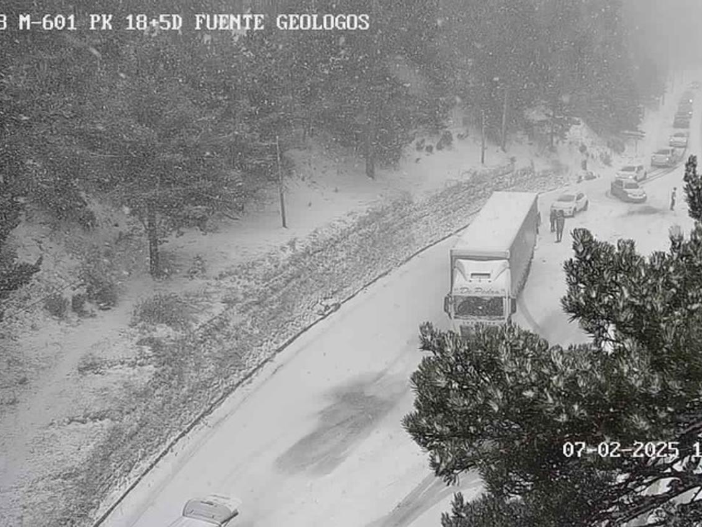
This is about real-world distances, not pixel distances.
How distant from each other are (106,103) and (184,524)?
50.0ft

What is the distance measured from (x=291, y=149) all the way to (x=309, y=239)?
892 cm

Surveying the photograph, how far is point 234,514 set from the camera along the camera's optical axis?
1667 centimetres

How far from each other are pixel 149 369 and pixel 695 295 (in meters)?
17.9

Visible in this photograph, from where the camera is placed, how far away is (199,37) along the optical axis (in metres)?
35.4

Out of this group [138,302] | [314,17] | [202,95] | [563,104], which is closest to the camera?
[138,302]

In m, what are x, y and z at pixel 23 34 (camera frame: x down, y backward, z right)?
(-7.61, -26.66, -10.91)

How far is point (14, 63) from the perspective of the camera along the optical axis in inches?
983

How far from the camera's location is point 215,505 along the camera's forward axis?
16.9m

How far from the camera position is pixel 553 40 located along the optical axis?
5809cm

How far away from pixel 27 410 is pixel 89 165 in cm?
956

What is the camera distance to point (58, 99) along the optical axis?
2673cm

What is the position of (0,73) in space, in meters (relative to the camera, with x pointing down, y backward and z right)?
(-5.15, -21.69, -9.49)

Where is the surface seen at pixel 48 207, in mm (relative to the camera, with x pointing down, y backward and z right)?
(-1946, -28066, -10609)

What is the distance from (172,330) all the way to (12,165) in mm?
6727

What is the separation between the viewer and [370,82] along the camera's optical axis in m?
39.2

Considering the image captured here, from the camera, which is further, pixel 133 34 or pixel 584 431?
pixel 133 34

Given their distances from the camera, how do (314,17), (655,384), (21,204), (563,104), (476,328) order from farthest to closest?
1. (563,104)
2. (314,17)
3. (21,204)
4. (476,328)
5. (655,384)

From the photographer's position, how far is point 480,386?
7.95 metres

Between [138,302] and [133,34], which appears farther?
[133,34]

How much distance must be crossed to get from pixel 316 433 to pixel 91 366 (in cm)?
663

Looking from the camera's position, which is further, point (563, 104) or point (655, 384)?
point (563, 104)

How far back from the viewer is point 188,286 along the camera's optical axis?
2807 cm
